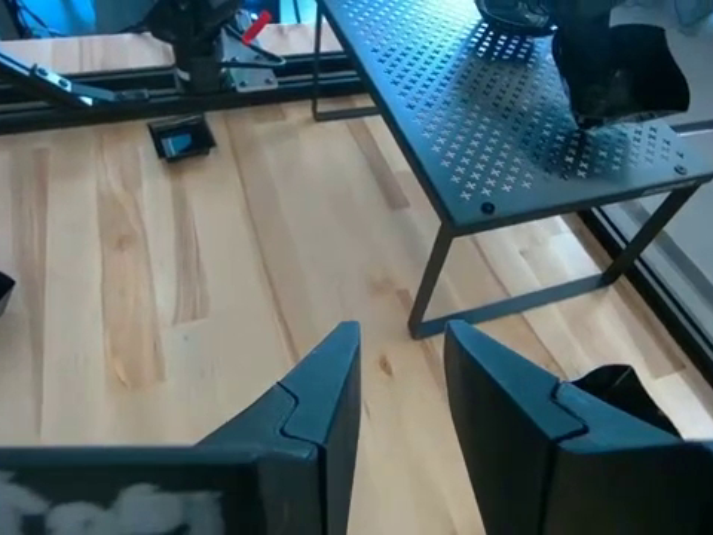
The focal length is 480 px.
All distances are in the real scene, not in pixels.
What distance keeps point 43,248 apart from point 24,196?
0.07m

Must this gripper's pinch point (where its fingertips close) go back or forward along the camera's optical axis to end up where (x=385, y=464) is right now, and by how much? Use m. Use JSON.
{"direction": "forward", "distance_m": 0.249}

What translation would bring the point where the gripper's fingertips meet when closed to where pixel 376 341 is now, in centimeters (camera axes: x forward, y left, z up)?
(30.9, -0.5, -4.6)

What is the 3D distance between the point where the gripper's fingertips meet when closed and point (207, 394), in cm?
30.6

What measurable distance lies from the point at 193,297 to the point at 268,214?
11.6 cm

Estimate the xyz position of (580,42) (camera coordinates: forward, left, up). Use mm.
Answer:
(348, -165, 166)

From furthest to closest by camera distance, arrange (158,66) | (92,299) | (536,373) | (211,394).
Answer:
(158,66) > (92,299) > (211,394) > (536,373)

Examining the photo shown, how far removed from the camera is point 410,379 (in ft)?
1.31

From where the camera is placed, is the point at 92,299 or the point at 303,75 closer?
the point at 92,299

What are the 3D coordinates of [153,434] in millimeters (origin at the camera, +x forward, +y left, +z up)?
(355, 148, -122)

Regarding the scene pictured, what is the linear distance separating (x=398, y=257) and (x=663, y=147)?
24.0cm

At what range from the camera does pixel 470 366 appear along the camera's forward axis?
0.09 metres

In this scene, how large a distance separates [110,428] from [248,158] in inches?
12.05

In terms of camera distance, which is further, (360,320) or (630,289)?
(630,289)

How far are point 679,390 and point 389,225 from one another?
11.95 inches

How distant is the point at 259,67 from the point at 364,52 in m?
0.23

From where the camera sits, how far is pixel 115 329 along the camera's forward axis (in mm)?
400

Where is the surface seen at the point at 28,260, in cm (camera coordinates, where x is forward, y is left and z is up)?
(43.1, 29.0, 0.6)

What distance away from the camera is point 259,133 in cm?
56.4

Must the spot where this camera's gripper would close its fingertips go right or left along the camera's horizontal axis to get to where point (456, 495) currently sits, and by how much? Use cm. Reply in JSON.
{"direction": "right", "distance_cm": 6.0}

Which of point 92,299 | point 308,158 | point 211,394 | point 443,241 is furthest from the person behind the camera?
point 308,158

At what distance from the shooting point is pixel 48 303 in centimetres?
40.8

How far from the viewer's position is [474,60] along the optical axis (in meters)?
0.42

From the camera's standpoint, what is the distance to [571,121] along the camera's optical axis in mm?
380

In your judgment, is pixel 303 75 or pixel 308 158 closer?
pixel 308 158

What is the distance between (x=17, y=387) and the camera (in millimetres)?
365

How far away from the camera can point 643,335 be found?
1.464 feet
